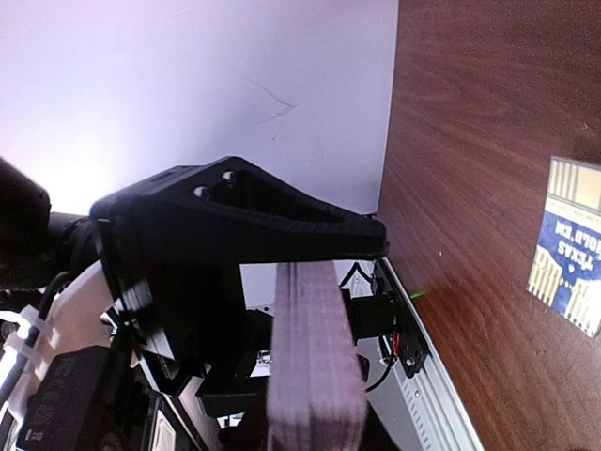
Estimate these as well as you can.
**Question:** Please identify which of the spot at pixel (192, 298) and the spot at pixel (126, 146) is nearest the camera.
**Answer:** spot at pixel (192, 298)

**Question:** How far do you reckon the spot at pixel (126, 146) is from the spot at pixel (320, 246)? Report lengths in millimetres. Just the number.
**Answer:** 530

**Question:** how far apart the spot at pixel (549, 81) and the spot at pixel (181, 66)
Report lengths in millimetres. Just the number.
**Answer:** 478

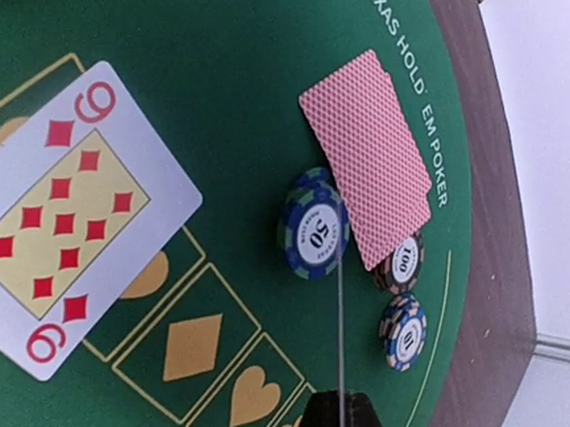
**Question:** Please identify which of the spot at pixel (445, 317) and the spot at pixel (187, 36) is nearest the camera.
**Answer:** spot at pixel (187, 36)

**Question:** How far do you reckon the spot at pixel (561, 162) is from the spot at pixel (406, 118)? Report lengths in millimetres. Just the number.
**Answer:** 266

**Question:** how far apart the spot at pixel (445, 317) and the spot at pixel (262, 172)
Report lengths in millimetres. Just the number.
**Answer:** 211

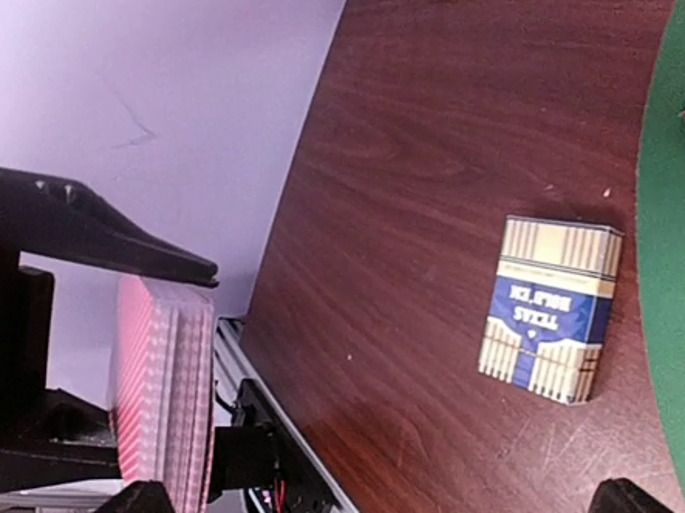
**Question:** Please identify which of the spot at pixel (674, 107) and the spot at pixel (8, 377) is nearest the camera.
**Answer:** spot at pixel (8, 377)

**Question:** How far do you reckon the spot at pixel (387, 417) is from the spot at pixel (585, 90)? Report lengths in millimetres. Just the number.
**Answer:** 264

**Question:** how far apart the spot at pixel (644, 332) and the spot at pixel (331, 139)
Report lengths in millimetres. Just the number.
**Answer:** 350

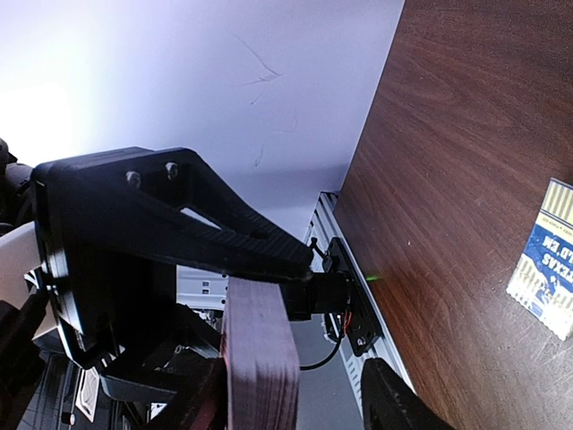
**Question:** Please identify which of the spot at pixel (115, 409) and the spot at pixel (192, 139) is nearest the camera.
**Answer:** spot at pixel (192, 139)

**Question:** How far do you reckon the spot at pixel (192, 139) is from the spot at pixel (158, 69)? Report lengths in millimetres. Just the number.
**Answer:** 137

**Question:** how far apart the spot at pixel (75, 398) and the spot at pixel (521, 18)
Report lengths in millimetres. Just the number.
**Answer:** 5022

